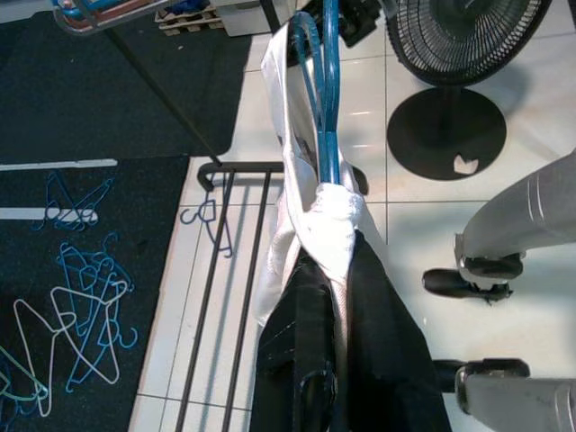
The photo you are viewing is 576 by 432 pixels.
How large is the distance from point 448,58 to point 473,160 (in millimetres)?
319

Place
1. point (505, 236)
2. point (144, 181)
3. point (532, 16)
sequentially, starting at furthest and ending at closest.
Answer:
1. point (144, 181)
2. point (532, 16)
3. point (505, 236)

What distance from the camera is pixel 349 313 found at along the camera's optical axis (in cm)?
7.0

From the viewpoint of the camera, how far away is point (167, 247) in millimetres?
1054

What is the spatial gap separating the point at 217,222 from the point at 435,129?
2.198 ft

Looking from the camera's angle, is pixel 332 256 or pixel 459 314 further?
pixel 459 314

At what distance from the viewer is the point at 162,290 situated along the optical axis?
3.304 feet

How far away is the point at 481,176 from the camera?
0.929 meters

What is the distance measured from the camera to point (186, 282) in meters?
1.003

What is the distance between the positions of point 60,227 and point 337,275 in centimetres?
131.4

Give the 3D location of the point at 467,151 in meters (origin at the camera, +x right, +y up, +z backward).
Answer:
(0.467, 0.170, -0.970)

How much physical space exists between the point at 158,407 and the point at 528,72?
1325 mm

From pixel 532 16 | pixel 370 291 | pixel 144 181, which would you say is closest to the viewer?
pixel 370 291

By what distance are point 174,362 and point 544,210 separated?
85.9 centimetres

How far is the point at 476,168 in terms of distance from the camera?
94.6 cm

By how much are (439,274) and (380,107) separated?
0.540 meters

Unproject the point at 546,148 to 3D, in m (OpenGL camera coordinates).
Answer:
(0.650, 0.170, -0.931)

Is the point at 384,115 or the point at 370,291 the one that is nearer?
the point at 370,291

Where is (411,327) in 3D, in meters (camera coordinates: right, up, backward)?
(0.022, -0.020, -0.067)

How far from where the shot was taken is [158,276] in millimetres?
1020

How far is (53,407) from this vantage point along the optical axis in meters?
0.927

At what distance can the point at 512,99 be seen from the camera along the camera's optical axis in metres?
1.006
